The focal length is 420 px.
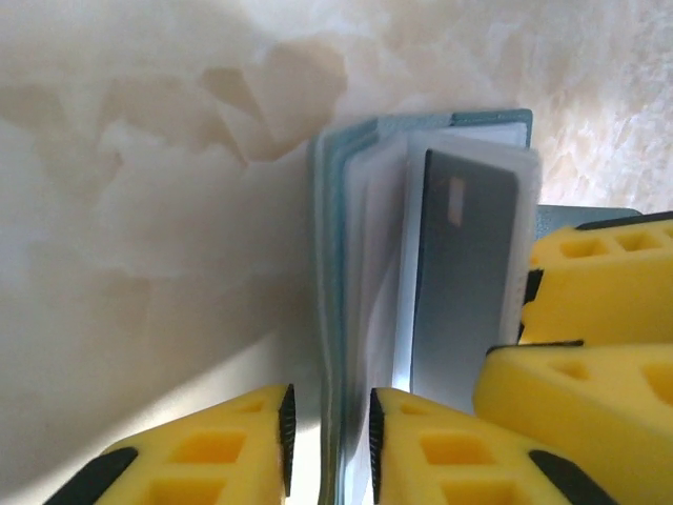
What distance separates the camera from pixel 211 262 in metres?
0.096

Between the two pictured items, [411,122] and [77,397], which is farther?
[411,122]

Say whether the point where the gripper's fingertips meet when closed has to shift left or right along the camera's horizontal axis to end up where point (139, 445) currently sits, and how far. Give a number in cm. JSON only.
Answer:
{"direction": "left", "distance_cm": 3.0}

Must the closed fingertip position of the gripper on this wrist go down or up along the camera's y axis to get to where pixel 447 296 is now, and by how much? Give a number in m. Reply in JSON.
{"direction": "up", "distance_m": 0.023}

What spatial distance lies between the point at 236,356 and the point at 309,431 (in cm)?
4.6

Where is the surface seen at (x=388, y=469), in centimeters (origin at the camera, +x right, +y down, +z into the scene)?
(1.0, 3.7, 7.2)

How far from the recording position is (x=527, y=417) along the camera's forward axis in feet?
0.226

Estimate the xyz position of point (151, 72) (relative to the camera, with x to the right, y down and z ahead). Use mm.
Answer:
(-33, -35, 77)

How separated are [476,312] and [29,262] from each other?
3.89 inches

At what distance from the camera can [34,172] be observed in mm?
69

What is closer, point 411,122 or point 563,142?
point 411,122

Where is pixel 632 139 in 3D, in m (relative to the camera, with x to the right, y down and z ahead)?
(0.215, -0.083, 0.290)

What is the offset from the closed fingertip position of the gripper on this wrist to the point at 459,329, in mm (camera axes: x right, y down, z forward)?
(35, -14, 22)

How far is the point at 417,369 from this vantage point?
0.451ft

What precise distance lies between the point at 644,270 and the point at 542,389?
1.96 inches

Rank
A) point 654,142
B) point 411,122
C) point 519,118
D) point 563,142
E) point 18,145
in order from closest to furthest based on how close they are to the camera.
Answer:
point 18,145
point 411,122
point 519,118
point 563,142
point 654,142

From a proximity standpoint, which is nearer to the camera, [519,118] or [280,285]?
[280,285]

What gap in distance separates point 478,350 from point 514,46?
0.121 meters

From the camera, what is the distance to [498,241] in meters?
0.099

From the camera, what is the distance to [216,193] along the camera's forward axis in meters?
0.092

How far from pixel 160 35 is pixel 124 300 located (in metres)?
0.052

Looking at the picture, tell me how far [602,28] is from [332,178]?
0.196m

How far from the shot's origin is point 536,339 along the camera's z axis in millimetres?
106

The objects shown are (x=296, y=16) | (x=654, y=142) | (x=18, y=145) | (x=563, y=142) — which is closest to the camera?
(x=18, y=145)

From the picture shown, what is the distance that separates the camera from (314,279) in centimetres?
11.9

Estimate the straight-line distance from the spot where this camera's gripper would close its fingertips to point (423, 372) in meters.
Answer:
0.051

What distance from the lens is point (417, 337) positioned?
135 mm
